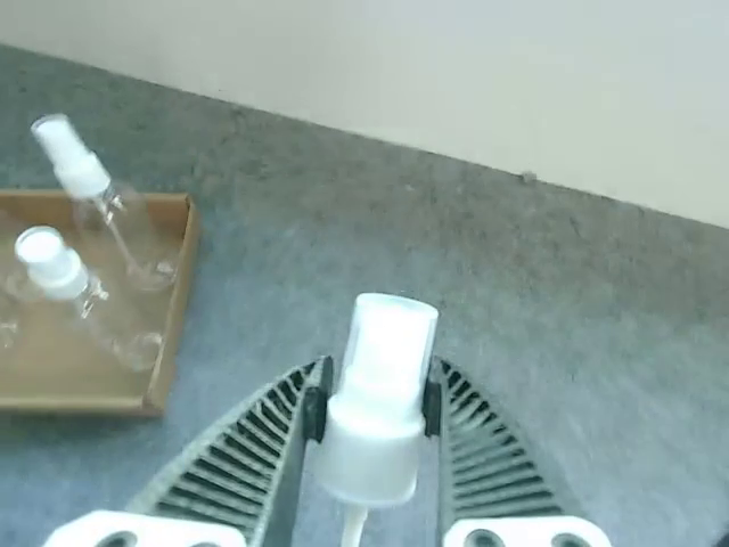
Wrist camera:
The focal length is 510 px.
range to the spot at <92, 342>	0.362 m
camera depth of the spot at <408, 515>	0.322 m
less depth (the spot at <81, 303> vs the spot at <505, 359>)	The spot at <81, 303>
depth of the spot at <169, 212>	0.371 m
farther one between the spot at <265, 454> and the spot at <416, 88>	The spot at <416, 88>
